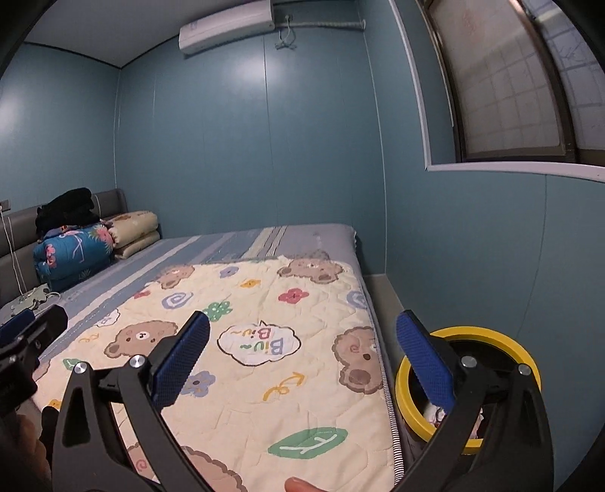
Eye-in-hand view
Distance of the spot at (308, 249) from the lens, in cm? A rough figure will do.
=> It's 119 cm away.
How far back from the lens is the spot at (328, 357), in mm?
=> Maybe 403 mm.
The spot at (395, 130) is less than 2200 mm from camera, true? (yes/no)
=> yes
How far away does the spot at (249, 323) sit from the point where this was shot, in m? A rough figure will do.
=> Roughly 0.55 m.
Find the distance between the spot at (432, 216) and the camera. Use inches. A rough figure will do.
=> Somewhere near 35 in.
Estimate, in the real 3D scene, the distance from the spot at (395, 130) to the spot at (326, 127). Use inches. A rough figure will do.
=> Approximately 23 in.
